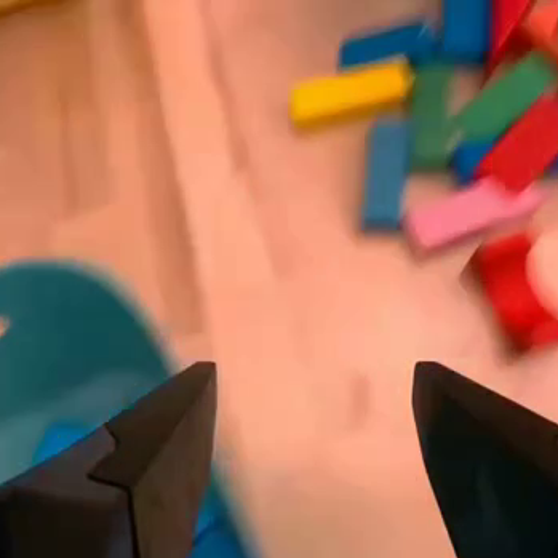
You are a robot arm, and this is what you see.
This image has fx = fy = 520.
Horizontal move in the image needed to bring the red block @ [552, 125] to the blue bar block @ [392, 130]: left.
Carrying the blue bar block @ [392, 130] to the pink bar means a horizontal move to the right in the frame.
